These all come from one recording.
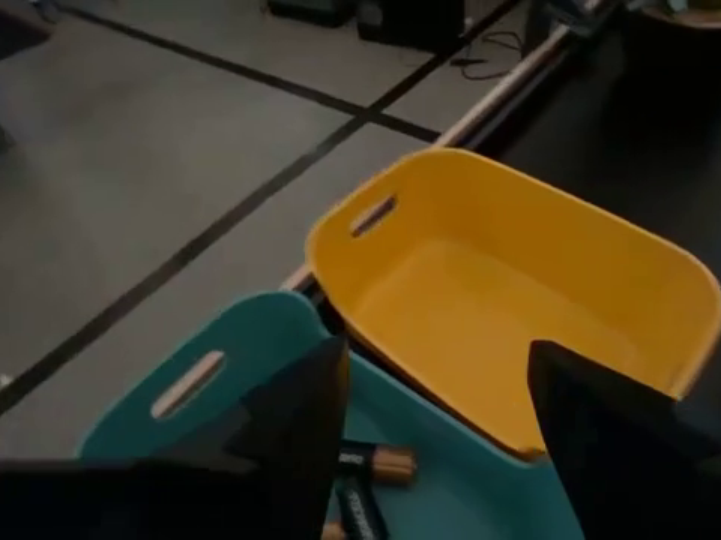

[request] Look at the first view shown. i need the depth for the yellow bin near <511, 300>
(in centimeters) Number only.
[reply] 25.0
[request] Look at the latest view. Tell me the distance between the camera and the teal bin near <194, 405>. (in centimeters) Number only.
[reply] 20.1
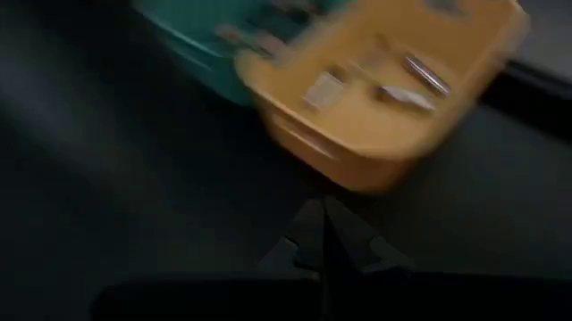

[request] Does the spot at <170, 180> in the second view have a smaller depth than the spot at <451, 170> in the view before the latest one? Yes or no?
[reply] yes
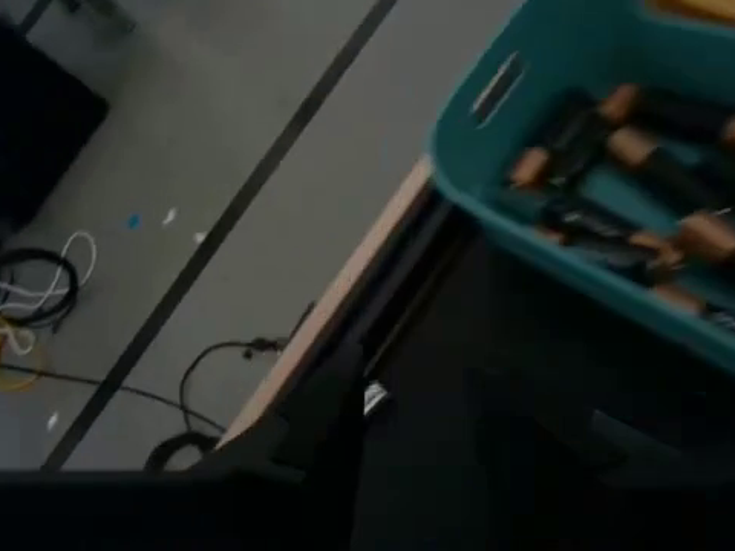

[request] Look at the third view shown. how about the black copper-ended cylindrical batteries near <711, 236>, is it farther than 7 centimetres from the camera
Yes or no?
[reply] yes
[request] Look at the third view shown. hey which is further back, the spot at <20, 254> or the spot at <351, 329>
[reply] spot at <20, 254>
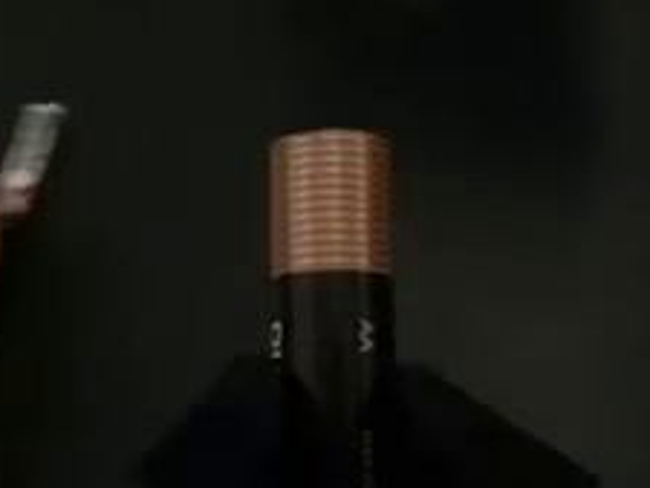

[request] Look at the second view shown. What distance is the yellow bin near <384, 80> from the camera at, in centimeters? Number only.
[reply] 21.5
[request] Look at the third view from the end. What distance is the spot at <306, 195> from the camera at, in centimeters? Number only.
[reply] 17.5
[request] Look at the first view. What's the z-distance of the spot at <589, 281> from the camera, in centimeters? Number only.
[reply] 22.6
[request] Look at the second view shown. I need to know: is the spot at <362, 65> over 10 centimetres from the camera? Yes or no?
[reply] yes
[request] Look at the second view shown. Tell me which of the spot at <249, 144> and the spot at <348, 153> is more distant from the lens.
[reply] spot at <249, 144>
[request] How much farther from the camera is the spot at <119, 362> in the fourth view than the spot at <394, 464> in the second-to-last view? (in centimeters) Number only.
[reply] 8.0
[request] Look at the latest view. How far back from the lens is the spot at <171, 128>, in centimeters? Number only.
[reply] 30.7
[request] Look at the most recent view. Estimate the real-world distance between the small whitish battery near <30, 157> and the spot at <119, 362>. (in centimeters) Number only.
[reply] 7.5
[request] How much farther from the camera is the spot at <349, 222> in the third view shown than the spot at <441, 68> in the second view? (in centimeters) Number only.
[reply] 104.3
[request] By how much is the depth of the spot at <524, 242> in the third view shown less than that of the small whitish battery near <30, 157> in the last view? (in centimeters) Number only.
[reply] 12.9
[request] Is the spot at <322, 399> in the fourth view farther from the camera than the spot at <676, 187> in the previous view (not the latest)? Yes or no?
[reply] no
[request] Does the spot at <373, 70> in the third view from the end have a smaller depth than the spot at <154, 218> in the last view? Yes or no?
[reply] yes
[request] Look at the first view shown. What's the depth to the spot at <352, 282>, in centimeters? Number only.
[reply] 25.1
